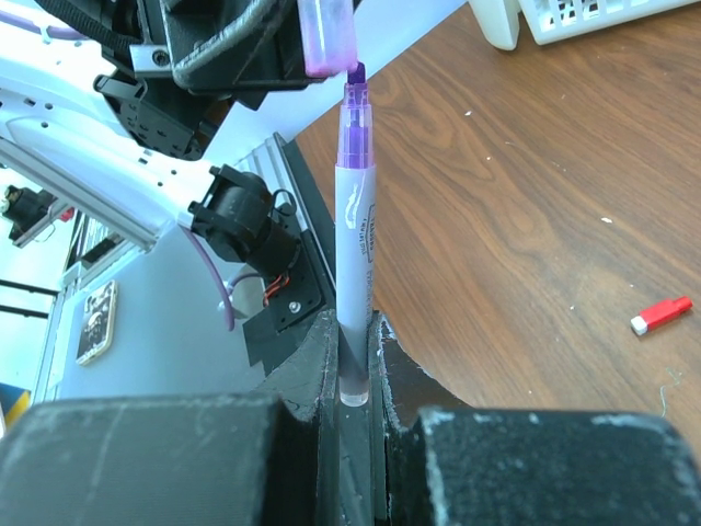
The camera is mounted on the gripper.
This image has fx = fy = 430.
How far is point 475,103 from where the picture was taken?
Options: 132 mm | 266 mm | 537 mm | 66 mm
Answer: 537 mm
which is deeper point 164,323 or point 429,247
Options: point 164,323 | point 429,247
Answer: point 164,323
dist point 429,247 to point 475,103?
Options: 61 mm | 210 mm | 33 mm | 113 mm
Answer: 210 mm
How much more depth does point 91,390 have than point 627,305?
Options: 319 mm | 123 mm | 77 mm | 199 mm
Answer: 319 mm
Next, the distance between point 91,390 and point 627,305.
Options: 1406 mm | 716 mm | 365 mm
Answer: 716 mm
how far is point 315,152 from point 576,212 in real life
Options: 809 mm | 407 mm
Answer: 407 mm
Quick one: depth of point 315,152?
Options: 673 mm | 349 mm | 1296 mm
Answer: 673 mm
